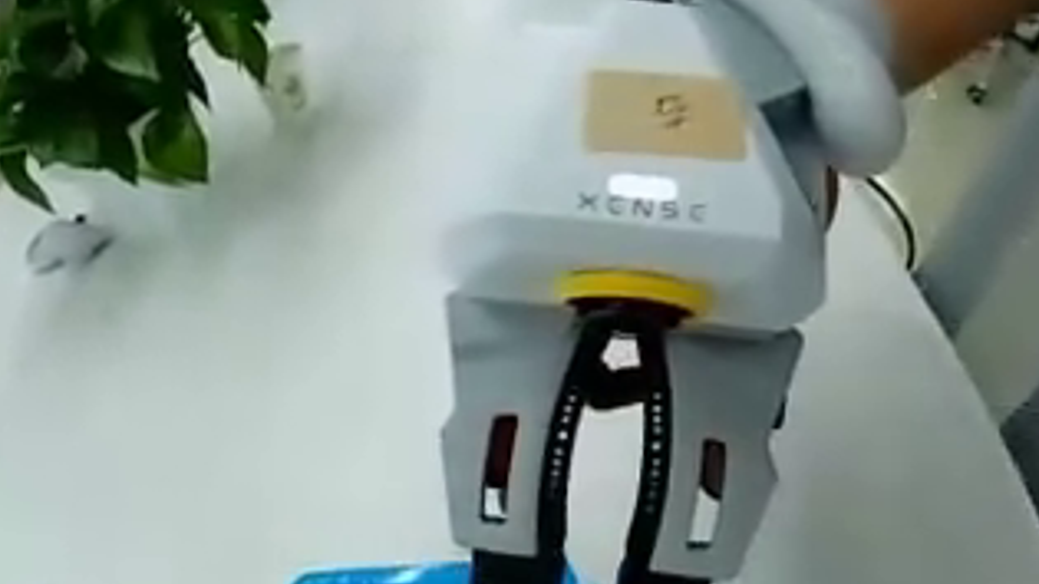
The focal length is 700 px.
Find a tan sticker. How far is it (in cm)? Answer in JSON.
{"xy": [641, 110], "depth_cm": 10.3}
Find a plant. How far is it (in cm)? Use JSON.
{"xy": [90, 84], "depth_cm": 44.8}
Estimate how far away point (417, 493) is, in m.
0.359
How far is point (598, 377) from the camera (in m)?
0.177
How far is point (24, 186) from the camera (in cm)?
49.0
